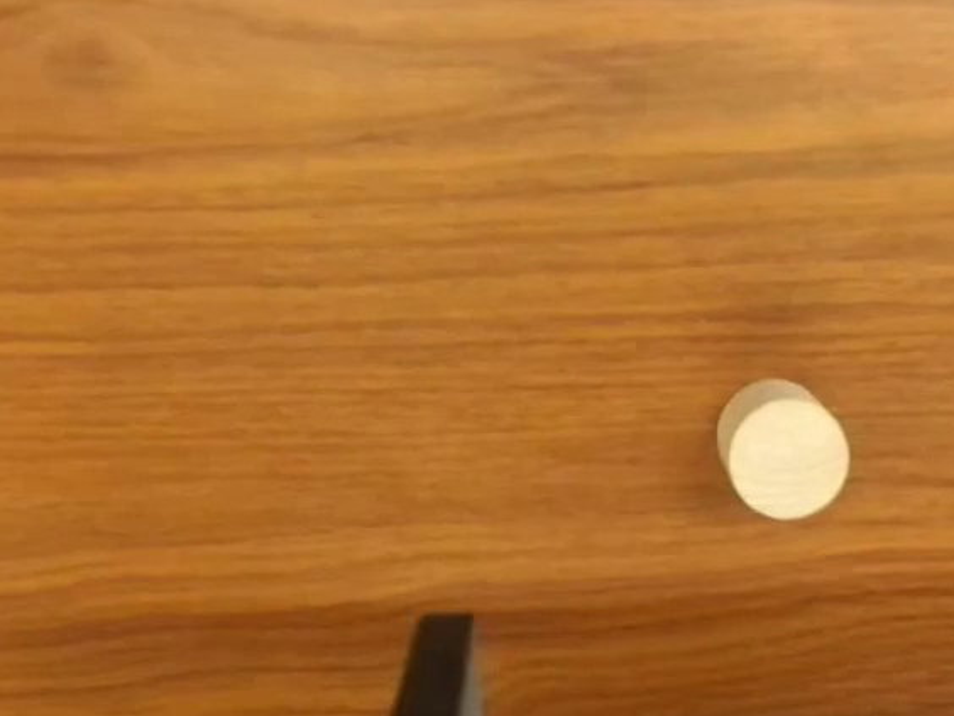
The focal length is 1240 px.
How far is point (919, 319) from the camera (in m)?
0.327
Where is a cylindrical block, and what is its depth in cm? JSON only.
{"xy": [789, 459], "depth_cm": 30.1}
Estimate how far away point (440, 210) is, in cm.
32.1
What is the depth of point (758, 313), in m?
0.327
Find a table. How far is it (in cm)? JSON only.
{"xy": [119, 415], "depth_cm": 33.8}
